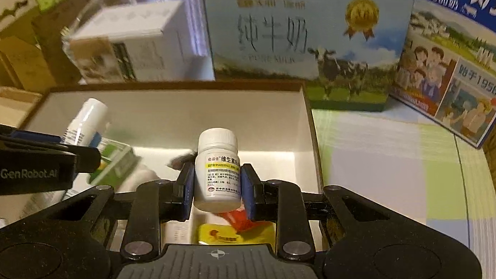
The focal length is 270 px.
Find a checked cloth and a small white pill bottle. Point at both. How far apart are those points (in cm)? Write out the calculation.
Checked cloth: pixel (391, 162), depth ~ 31.3 cm
Small white pill bottle: pixel (217, 166), depth ~ 13.4 cm
Gap in the image plane ~ 24.6 cm
Depth gap = 31.3 - 13.4 = 17.9 cm
Total distance = sqrt(gap in the image plane**2 + depth gap**2) = sqrt(24.6**2 + 17.9**2) = 30.4 cm
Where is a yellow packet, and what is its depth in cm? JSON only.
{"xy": [233, 235], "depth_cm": 26.5}
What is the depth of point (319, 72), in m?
0.361
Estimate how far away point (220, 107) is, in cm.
31.5
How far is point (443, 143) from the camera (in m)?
0.312
